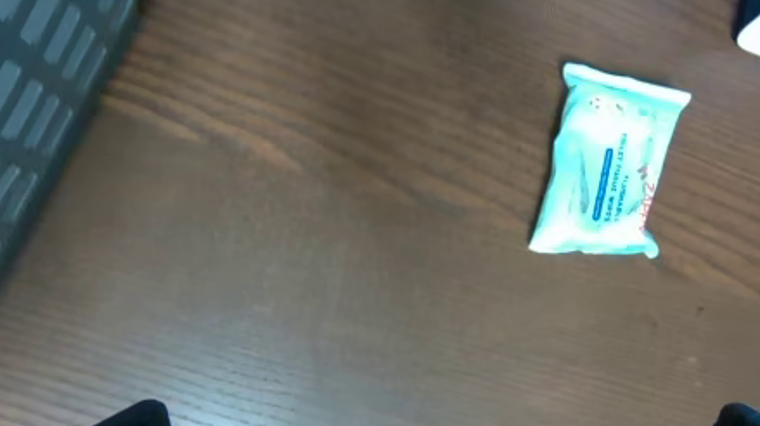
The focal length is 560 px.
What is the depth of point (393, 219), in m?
0.36
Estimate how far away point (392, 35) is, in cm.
37.0
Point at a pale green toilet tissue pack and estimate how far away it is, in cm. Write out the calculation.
Location: (624, 111)
Endpoints: (594, 253), (627, 78)
Size in the image = √((627 − 594)² + (253 − 78)²) = 178 px
Physical size ≈ 12.1 cm
Distance = focal length × physical size ÷ size in the image = 560 × 12.1 ÷ 178 = 38.1 cm
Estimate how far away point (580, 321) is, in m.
0.38
